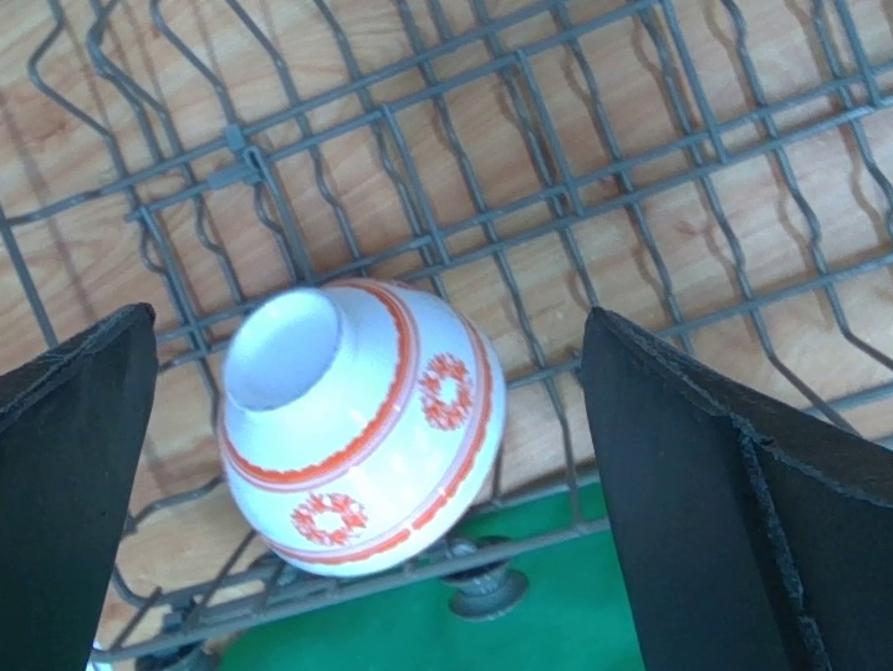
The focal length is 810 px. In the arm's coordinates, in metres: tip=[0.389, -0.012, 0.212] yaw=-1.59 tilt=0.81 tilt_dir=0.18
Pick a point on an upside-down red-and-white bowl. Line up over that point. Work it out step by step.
Upside-down red-and-white bowl: at (360, 428)
Spot straight below the gripper: (464, 237)
Error right in the picture ≈ -0.024 m
Error up in the picture ≈ -0.053 m
Picture right, in the arm's axes = (cos(yaw), sin(yaw)) = (cos(-1.59), sin(-1.59)) = (-0.019, -1.000)
Picture up, in the arm's axes = (-sin(yaw), cos(yaw)) = (1.000, -0.019)
Move = error right × picture right + error up × picture up = -0.024 × (-0.019, -1.000) + (-0.053) × (1.000, -0.019) = (-0.053, 0.025) m
Target = tip + move = (0.389, -0.012) + (-0.053, 0.025) = (0.336, 0.013) m
Length of the move = √((-0.053)² + 0.025²) = 0.059 m
Already lined up (within 0.02 m)? 0.059 ≥ 0.02, so no
